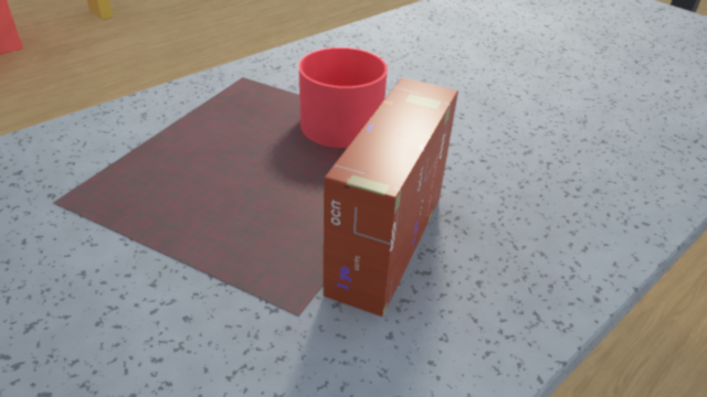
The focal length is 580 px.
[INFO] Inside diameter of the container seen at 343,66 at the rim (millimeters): 80
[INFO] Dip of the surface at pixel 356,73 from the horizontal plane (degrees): 90
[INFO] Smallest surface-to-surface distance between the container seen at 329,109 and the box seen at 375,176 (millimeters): 66
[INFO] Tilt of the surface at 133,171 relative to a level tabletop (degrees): 0
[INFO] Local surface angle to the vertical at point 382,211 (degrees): 0
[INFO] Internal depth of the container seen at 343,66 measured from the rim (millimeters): 61
